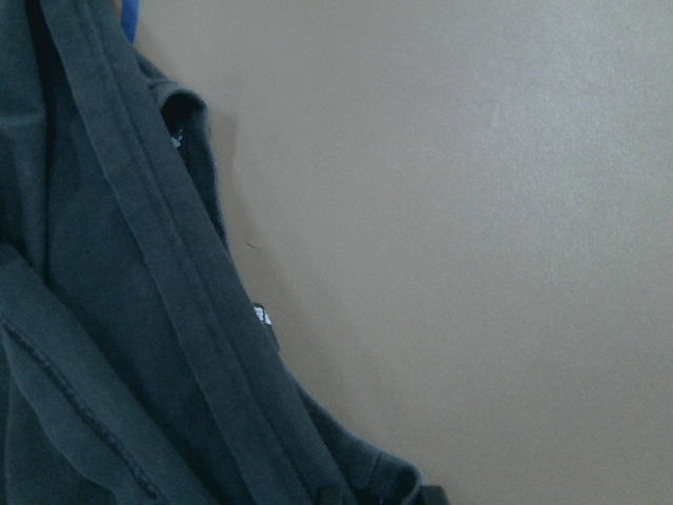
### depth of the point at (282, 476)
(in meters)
0.158 m

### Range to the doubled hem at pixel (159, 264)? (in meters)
0.180 m

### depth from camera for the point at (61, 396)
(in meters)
0.172 m

